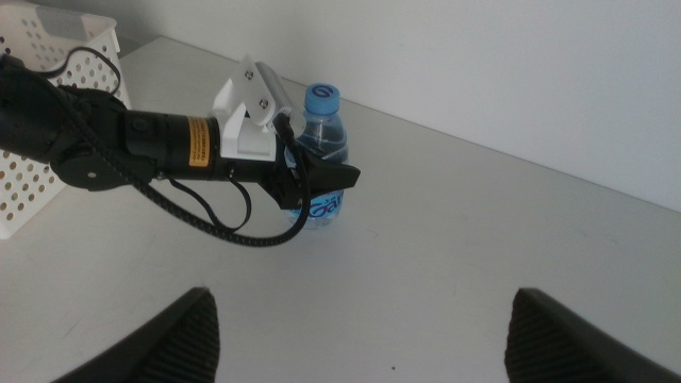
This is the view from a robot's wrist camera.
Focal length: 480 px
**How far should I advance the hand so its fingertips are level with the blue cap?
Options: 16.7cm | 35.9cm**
35.9cm

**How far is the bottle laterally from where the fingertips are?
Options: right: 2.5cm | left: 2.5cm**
left: 2.5cm

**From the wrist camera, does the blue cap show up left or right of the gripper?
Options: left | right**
left

